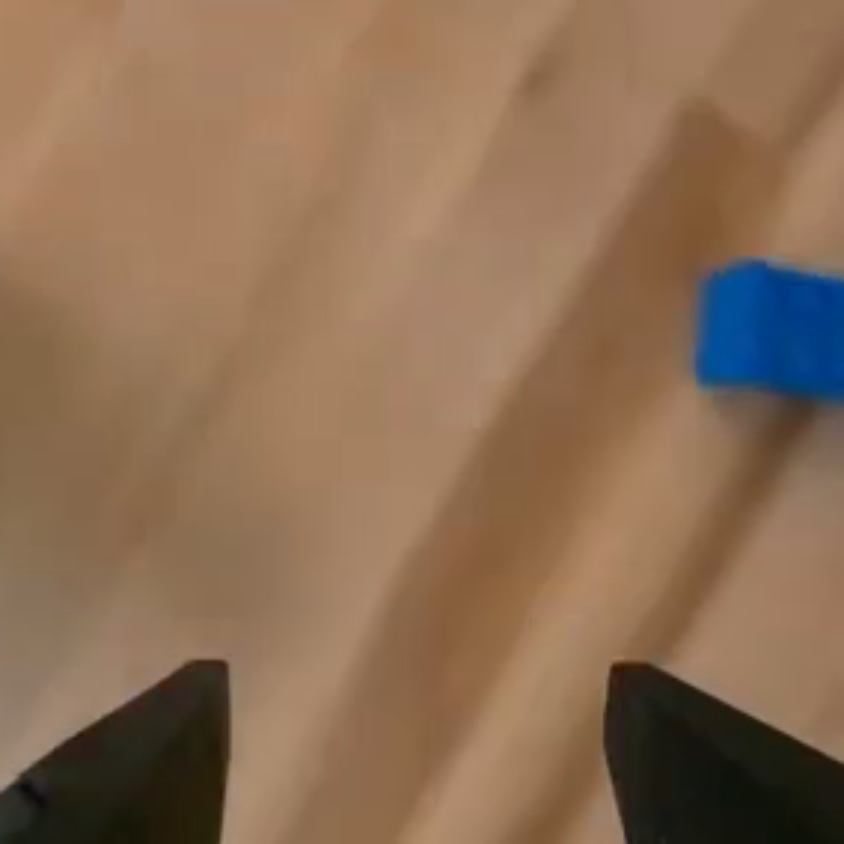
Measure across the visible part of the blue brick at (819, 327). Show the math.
True size ≈ 3.4 cm
Opposite edges: (810, 399), (827, 275)
Size in pixels = √((827 − 810)² + (399 − 275)²) = 125 px
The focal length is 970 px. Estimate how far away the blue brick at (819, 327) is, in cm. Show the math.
Distance = focal length × true size ÷ size in pixels = 970 × 3.4 ÷ 125 = 26.4 cm
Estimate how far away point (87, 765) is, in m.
0.078
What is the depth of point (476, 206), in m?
0.261
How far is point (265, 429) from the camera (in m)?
0.253
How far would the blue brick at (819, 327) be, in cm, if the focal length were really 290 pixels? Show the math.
Distance = focal length × true size ÷ size in pixels = 290 × 3.4 ÷ 125 = 7.9 cm
